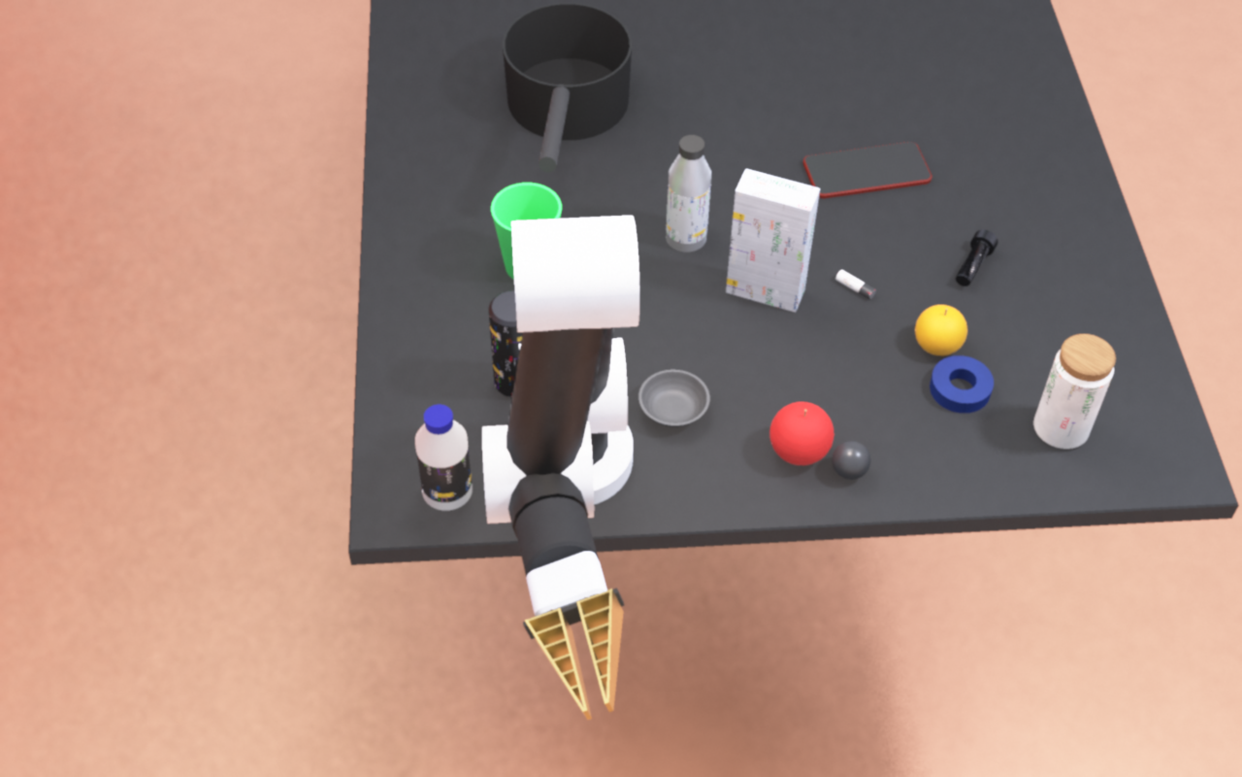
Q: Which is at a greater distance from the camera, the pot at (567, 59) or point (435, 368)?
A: The pot at (567, 59).
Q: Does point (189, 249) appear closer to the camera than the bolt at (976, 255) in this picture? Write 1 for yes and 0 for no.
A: 0
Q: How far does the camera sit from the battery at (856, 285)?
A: Roughly 1.98 m.
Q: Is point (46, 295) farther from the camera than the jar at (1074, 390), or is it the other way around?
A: Point (46, 295).
